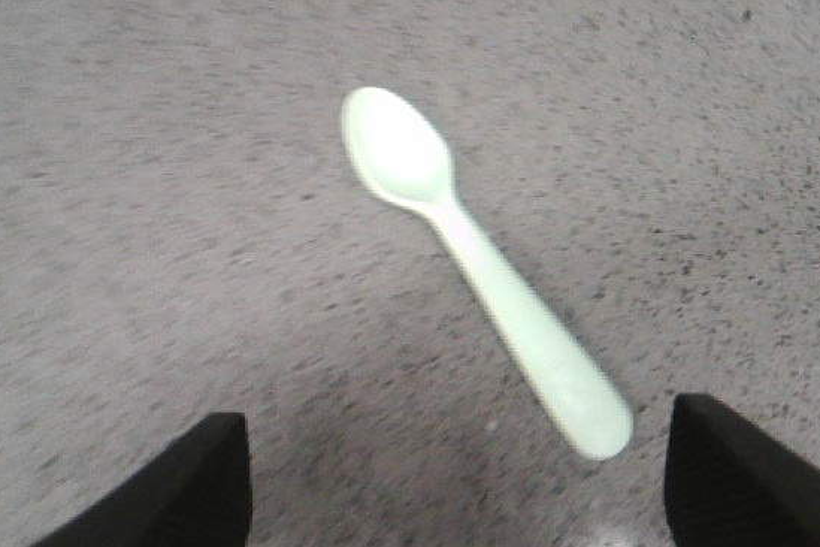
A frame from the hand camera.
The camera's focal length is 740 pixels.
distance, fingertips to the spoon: 17.2 cm.
